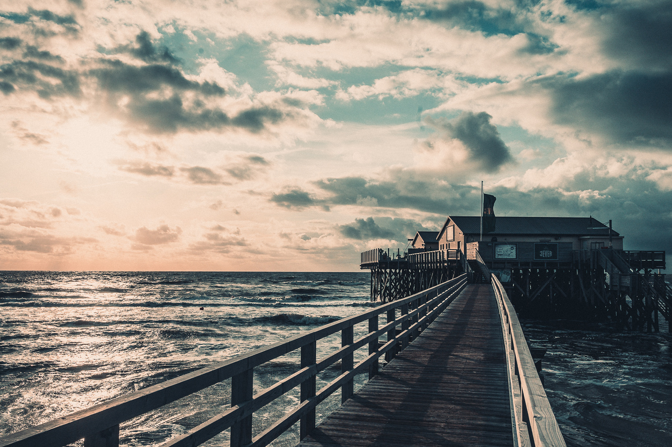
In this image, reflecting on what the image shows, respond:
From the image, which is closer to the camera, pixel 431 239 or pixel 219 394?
pixel 219 394

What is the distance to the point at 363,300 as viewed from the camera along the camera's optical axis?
5620 centimetres

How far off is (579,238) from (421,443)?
4259 cm

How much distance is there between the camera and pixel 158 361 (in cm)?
1758

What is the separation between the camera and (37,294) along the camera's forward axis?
60087mm

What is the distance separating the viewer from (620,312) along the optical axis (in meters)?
29.9

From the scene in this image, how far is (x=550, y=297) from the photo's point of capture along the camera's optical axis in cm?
3312

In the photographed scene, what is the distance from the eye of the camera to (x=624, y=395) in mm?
12634

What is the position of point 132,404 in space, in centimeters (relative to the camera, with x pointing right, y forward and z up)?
(-104, 225, -92)

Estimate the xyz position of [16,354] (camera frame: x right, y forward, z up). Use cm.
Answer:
(-1382, 1911, -567)

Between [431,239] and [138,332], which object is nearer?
[138,332]

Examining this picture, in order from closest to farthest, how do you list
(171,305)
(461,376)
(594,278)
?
(461,376) → (594,278) → (171,305)

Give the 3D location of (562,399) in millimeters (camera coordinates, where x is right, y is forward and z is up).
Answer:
(5979, 12065, -4678)

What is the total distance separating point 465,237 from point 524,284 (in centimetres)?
750

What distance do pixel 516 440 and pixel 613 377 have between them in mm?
13632

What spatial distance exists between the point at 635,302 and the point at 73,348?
32.0 m

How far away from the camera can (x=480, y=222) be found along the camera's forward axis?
4150 cm

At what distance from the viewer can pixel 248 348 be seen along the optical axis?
21317mm

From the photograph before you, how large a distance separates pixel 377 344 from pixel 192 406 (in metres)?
6.31

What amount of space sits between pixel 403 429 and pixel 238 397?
96.4 inches

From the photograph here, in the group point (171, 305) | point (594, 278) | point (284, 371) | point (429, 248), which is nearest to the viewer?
point (284, 371)

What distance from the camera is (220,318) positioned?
34.1m

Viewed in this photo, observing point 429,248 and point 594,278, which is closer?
point 594,278
